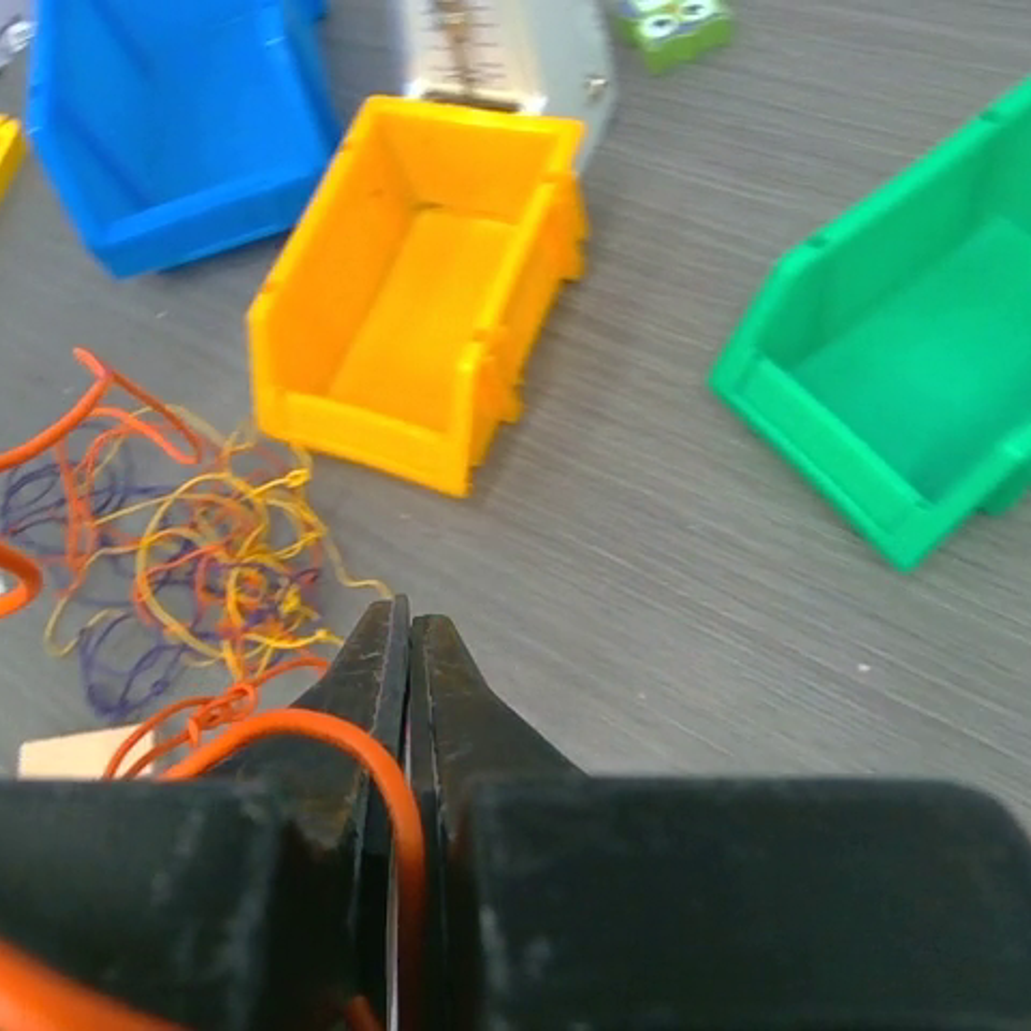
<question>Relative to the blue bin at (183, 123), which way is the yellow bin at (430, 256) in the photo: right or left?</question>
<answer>right</answer>
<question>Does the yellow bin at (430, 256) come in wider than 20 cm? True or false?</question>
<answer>false</answer>
